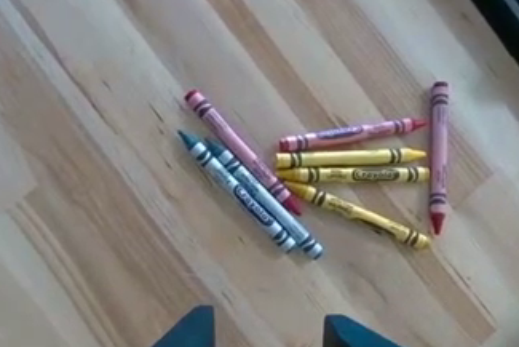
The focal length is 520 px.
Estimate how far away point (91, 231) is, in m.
0.279
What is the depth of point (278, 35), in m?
0.304
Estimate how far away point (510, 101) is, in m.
0.326
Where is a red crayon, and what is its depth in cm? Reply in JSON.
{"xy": [198, 101], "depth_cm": 28.6}
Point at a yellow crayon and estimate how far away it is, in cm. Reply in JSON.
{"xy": [305, 192], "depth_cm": 29.4}
